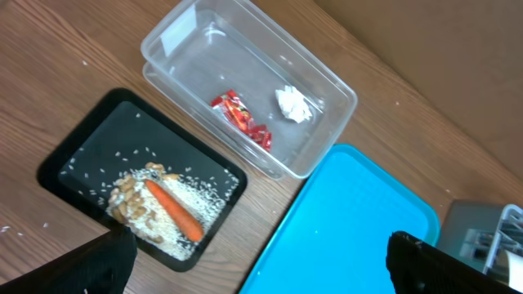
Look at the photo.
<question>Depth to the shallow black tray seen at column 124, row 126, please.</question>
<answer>44.5 centimetres</answer>
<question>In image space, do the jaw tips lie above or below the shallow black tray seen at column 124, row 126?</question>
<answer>below</answer>
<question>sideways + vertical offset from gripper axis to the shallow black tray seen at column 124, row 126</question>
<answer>23.3 centimetres left and 9.2 centimetres down</answer>
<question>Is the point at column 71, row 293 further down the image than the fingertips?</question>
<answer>yes</answer>
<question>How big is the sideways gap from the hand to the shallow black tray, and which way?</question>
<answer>23.3 centimetres left</answer>
